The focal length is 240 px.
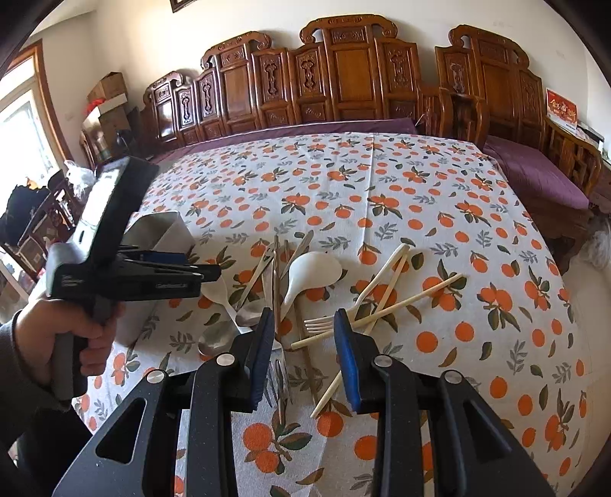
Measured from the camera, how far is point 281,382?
0.593ft

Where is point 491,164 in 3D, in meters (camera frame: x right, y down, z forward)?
(0.432, -0.215, 0.382)

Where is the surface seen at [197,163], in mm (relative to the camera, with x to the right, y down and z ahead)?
(-339, -300, 650)

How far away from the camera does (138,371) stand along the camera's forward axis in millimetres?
198

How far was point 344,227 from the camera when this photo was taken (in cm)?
30.4

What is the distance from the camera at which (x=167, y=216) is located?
1.090 ft

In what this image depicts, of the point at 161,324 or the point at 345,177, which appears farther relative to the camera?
the point at 345,177

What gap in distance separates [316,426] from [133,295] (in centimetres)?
16.8

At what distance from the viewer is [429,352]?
0.568 feet

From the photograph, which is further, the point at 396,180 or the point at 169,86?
the point at 169,86

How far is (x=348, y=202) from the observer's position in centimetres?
34.4

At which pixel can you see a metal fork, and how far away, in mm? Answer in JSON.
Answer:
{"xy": [277, 376], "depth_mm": 185}

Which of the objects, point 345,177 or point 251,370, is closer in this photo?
point 251,370

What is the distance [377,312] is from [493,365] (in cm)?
13.0

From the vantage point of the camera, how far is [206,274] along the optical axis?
8.96 inches

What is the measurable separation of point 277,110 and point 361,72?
528 millimetres

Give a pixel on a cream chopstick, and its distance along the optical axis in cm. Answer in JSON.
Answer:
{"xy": [377, 311], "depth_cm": 21.0}

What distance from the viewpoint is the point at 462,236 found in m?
0.257

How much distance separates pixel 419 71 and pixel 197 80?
4.571 feet
